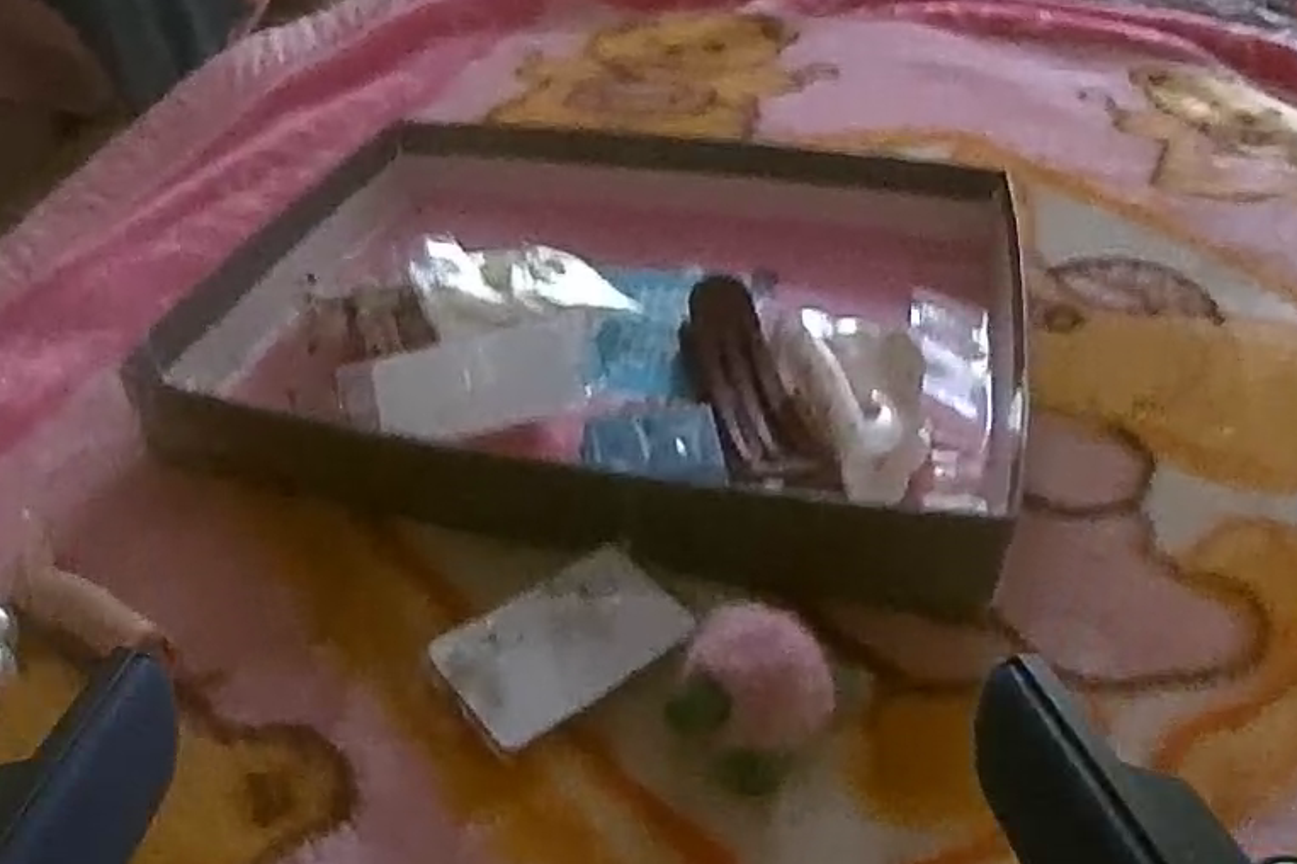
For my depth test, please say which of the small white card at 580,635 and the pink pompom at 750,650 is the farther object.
The small white card is further away.

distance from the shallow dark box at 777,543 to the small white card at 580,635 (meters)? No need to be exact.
My estimate is 0.06 m.

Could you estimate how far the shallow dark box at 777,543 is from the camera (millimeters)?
Its depth is about 286 mm.

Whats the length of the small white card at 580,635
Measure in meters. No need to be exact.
Around 0.06 m long.

